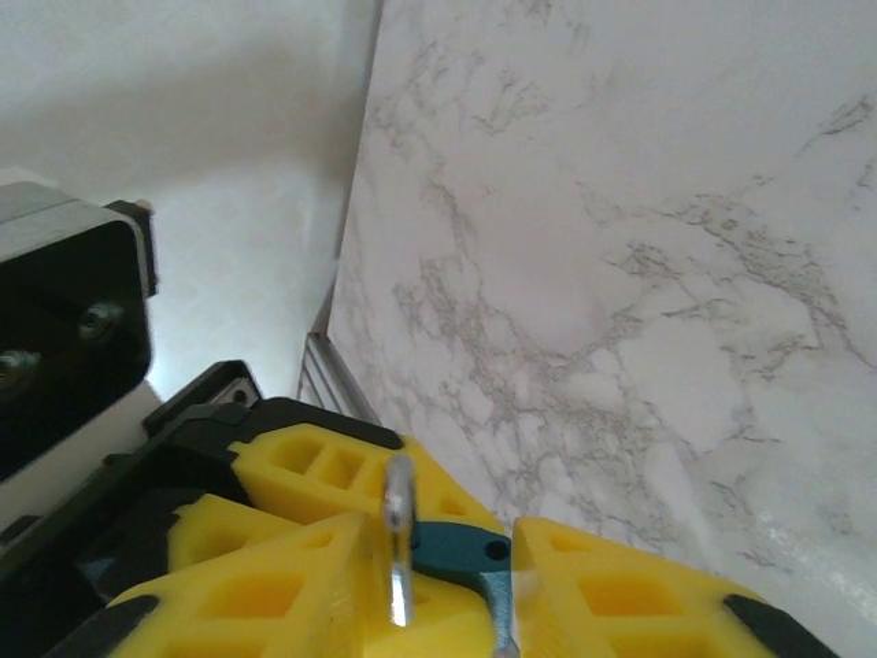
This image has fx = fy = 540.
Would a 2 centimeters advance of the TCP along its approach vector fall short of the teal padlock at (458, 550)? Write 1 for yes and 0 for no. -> 0
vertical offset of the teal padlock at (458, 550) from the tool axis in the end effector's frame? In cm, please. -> 1.0 centimeters down
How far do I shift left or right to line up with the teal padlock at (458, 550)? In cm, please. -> 0.3 centimeters right
